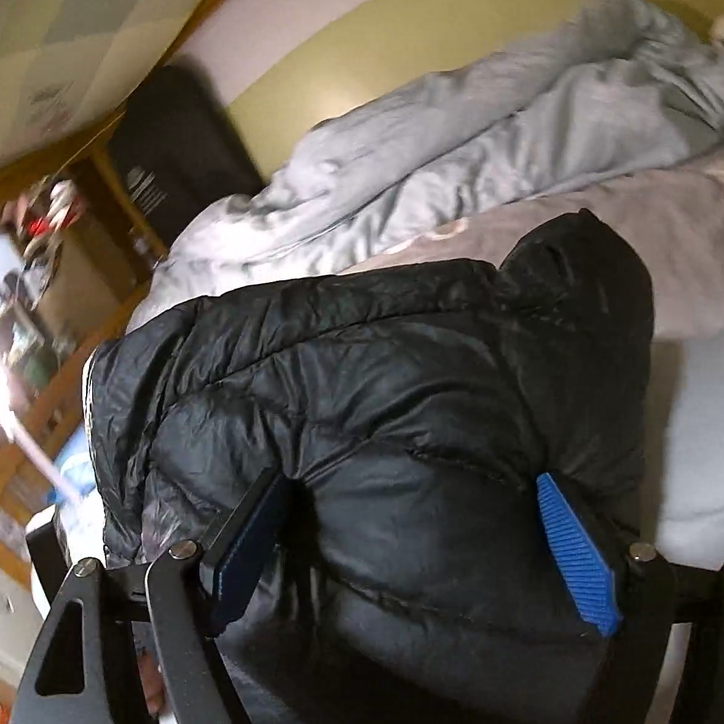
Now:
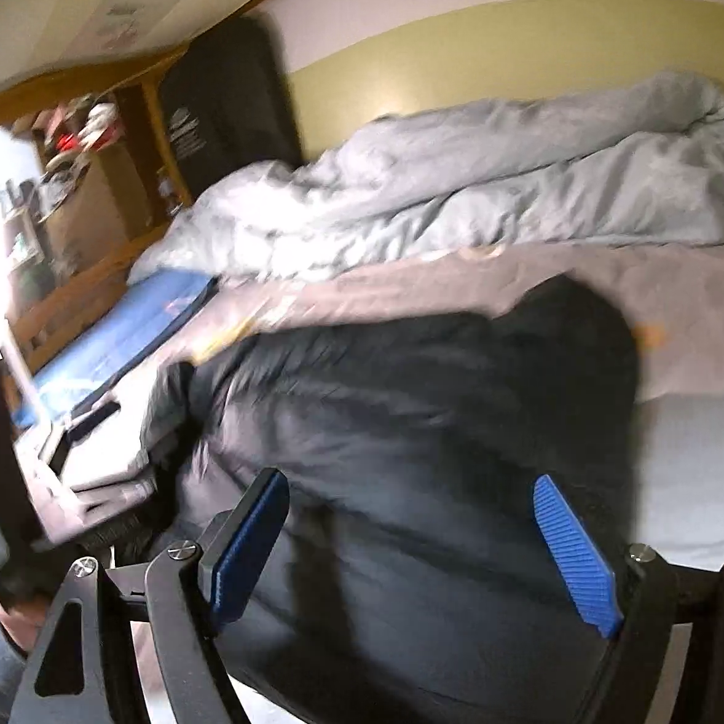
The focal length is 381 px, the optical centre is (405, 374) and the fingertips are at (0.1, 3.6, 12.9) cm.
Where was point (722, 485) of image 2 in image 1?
out of view
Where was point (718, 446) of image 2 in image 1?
out of view
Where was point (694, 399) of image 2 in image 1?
[689, 334]
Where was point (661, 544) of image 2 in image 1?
[678, 517]
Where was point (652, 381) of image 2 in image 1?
[656, 319]
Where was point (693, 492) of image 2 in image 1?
[709, 442]
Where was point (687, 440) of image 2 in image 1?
[689, 383]
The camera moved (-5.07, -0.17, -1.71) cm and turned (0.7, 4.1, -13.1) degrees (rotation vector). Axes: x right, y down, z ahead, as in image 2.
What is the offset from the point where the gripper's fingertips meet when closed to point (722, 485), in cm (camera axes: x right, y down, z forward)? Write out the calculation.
In image 1: out of view, so can't triangulate
Estimated depth ~ 18.3 cm
Right of the camera ~ 21.5 cm
Down from the camera ~ 7.5 cm
From the fingertips = (right, down, depth) - fingertips = (21.5, 7.5, 18.3) - (0.1, 3.6, 12.9) = (21.4, 3.9, 5.4) cm
If I closed now, would that point be between the fingertips? no
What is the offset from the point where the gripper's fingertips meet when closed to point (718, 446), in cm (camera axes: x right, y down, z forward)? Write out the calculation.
In image 1: out of view, so can't triangulate
Estimated depth ~ 20.6 cm
Right of the camera ~ 23.1 cm
Down from the camera ~ 5.3 cm
From the fingertips = (right, down, depth) - fingertips = (23.1, 5.3, 20.6) - (0.1, 3.6, 12.9) = (23.0, 1.7, 7.7) cm
If I closed now, would that point be between the fingertips? no
